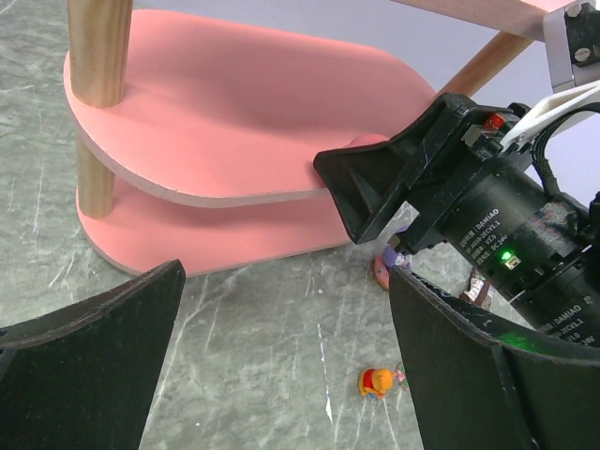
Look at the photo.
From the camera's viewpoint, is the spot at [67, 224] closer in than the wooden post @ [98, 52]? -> No.
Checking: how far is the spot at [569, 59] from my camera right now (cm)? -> 17.1 centimetres.
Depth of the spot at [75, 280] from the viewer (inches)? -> 14.1 inches.
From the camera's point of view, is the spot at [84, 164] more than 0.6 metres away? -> No.
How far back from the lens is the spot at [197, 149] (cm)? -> 25.2 centimetres.
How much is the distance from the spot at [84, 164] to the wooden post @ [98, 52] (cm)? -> 11.8 centimetres.
